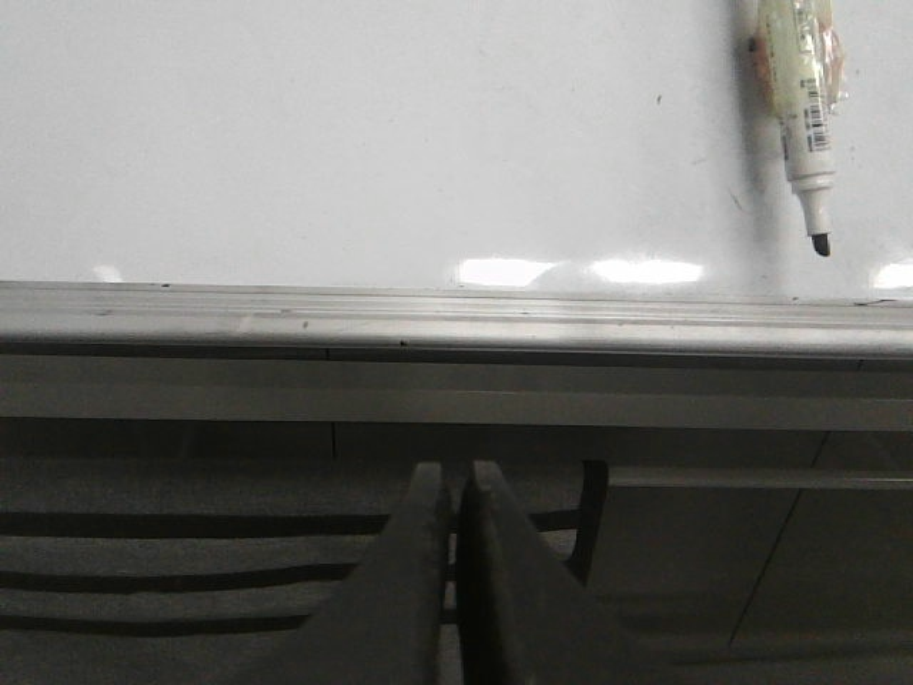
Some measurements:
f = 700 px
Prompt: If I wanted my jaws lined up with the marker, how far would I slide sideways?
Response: 11.0 cm right

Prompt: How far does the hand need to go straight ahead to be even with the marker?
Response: 14.3 cm

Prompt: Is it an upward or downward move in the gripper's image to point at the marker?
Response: up

